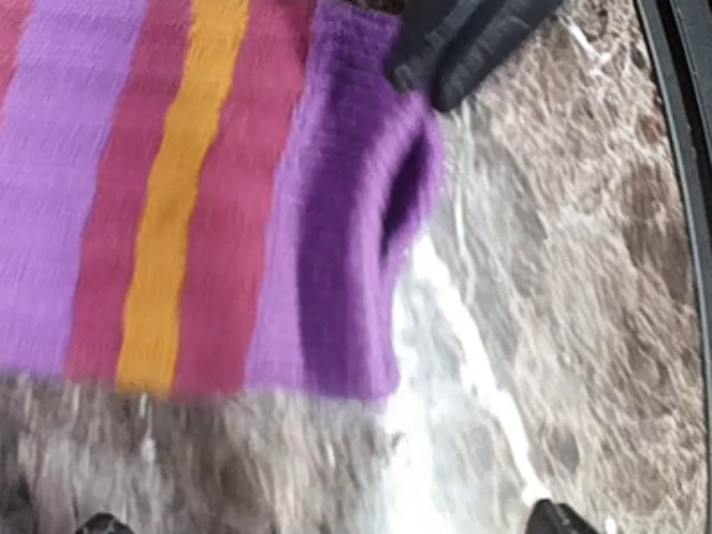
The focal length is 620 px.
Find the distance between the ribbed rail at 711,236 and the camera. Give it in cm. 17 centimetres.
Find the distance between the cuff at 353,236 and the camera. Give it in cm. 11 centimetres.
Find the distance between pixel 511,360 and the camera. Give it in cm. 14 centimetres.
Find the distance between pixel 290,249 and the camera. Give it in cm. 11 centimetres.
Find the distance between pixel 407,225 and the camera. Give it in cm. 11 centimetres.
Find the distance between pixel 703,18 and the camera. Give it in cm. 17 centimetres.
